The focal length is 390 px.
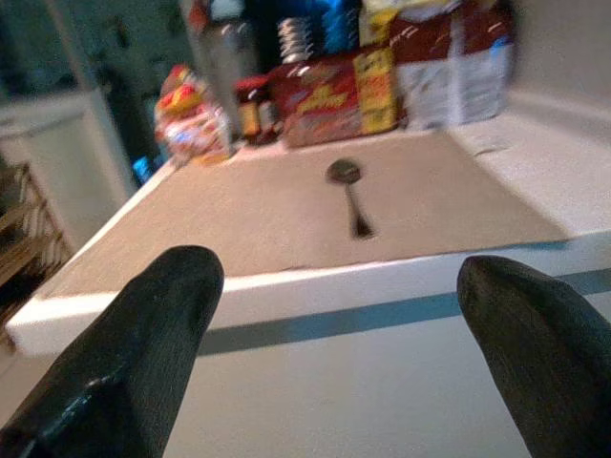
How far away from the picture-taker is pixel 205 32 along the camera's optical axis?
60.7cm

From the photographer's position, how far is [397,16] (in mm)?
513

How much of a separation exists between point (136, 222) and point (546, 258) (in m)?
0.408

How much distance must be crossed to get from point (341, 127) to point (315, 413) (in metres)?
0.387

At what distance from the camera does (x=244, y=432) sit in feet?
1.176

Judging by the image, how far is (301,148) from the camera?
58.6 centimetres

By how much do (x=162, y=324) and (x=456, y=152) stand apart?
47.8cm

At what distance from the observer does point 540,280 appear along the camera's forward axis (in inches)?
3.08

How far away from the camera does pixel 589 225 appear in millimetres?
298

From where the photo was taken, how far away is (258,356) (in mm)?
305

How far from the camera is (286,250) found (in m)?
0.338

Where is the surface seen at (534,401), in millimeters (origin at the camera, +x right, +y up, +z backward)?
(43, -33, -74)

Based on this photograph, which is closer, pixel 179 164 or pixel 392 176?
pixel 392 176

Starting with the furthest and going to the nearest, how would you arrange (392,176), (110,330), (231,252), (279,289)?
1. (392,176)
2. (231,252)
3. (279,289)
4. (110,330)

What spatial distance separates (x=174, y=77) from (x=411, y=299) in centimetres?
48.2

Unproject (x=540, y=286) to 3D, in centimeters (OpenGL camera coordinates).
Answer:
(4.5, -1.1, -7.6)

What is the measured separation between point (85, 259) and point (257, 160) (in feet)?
0.880

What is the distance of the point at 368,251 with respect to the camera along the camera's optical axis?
1.040 ft

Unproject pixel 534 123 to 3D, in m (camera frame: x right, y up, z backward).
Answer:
(0.286, 0.135, -0.490)

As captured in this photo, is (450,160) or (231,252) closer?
(231,252)

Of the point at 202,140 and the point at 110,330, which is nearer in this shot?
the point at 110,330

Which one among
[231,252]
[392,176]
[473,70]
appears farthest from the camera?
[473,70]

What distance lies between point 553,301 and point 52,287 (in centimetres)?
39.0
